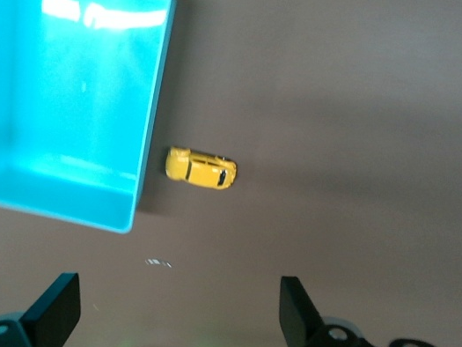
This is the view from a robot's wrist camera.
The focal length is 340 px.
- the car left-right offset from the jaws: right 0.009 m
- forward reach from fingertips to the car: 0.339 m
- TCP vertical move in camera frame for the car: up
